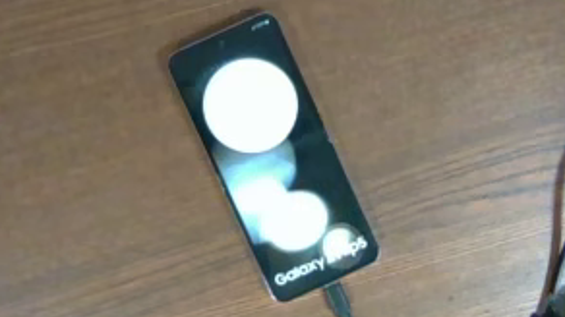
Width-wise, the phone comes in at 0.07 m.
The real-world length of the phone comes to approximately 0.17 m.
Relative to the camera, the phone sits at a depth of 0.38 m.
